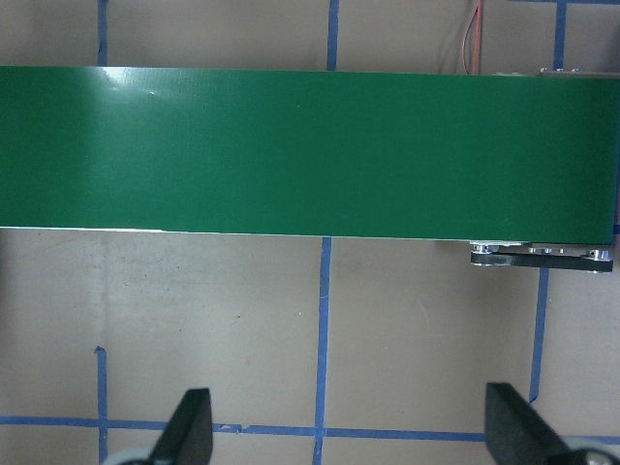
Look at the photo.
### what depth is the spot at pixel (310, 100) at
That's 16.0 in.

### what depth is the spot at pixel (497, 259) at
That's 17.2 in.

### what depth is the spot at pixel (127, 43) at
That's 18.6 in.

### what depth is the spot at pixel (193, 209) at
That's 16.4 in.

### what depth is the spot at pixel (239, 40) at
That's 18.6 in.

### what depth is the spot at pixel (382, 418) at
That's 20.0 in.

